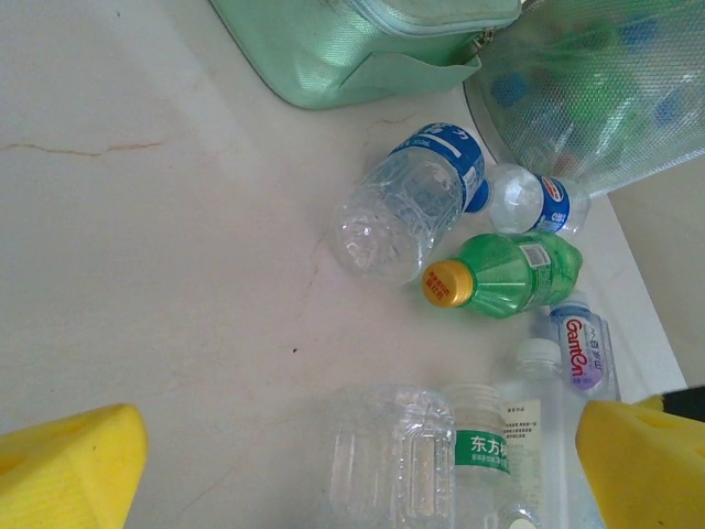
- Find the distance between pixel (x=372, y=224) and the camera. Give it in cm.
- Pixel (x=372, y=224) appears at a camera distance of 24.5 centimetres.
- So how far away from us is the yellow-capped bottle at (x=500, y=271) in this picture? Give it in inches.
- The yellow-capped bottle at (x=500, y=271) has a depth from the camera of 11.2 inches.
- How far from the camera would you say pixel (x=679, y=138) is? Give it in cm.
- The camera sees pixel (x=679, y=138) at a depth of 36.5 centimetres.
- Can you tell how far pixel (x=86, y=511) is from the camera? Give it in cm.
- From where the picture was taken, pixel (x=86, y=511) is about 7.6 centimetres away.
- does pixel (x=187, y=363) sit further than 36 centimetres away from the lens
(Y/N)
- N
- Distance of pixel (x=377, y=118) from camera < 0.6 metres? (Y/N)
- Y
